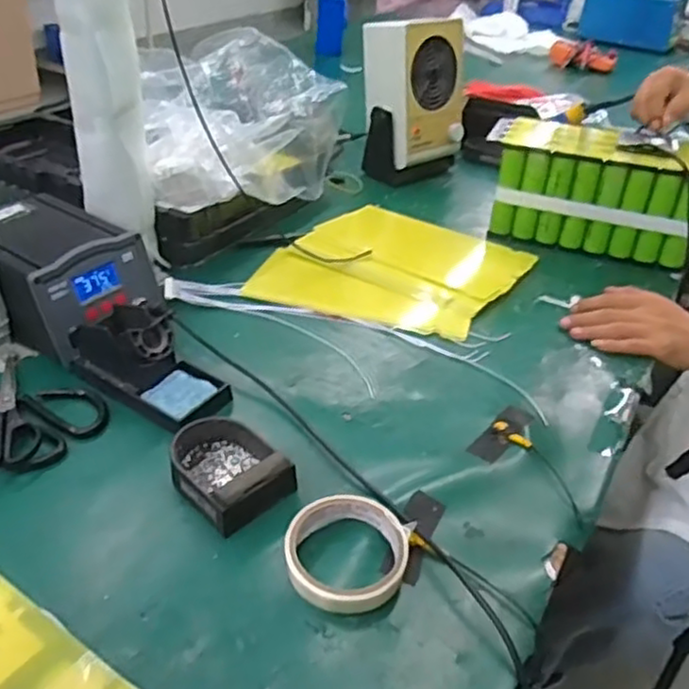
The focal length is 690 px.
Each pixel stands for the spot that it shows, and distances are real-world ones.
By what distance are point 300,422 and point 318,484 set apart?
62 millimetres

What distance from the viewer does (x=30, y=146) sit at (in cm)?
113.5

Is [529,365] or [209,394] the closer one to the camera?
[209,394]

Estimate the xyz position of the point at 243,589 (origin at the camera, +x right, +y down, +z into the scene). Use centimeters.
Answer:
(-7.5, 18.0, 50.9)

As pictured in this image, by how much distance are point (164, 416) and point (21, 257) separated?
0.714ft

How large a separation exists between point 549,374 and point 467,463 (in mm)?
179

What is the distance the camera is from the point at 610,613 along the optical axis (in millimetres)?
934

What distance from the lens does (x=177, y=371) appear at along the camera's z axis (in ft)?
2.24

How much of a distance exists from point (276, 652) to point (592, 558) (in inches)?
24.47

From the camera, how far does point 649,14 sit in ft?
7.18

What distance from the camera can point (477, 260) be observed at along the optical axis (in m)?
0.95

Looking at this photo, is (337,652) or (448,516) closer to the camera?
(337,652)

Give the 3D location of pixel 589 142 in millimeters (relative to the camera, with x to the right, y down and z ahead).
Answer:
(342, -282, 967)

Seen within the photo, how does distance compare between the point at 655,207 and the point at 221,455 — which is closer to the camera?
the point at 221,455

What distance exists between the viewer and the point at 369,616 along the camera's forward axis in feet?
1.62

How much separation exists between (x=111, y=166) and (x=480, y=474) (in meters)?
0.51

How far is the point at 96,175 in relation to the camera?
771mm

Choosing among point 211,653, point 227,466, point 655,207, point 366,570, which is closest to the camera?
point 211,653

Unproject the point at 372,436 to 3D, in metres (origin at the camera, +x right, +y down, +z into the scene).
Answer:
(0.026, 0.085, 0.639)

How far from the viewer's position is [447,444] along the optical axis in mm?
633

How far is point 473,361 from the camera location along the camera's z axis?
73.7 centimetres

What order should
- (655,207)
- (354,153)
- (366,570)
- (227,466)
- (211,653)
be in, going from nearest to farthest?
(211,653) → (366,570) → (227,466) → (655,207) → (354,153)

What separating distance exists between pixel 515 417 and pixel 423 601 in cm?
21.9
